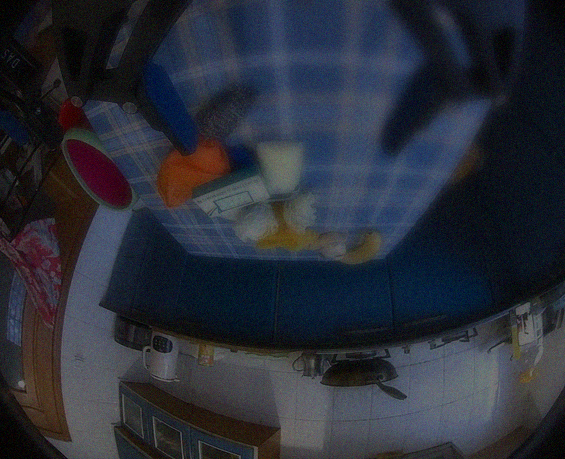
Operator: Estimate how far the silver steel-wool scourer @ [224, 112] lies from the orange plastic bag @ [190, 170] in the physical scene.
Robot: Roughly 3.5 in in a straight line.
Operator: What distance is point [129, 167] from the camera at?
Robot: Its depth is about 11.5 in.
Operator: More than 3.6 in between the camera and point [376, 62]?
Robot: yes
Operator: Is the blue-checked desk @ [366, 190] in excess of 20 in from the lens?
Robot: no
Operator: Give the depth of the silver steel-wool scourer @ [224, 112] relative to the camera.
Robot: It's roughly 7.4 in from the lens.
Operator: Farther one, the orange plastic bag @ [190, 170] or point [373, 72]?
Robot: Farther: the orange plastic bag @ [190, 170]
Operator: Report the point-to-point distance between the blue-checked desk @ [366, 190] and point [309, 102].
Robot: It's about 6.9 in.
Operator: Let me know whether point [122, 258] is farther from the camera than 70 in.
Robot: no
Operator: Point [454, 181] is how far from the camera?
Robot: Depth: 26.8 in.
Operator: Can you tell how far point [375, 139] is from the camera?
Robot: It's 9.6 in away.
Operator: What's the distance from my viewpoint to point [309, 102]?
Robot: Roughly 8.3 in.
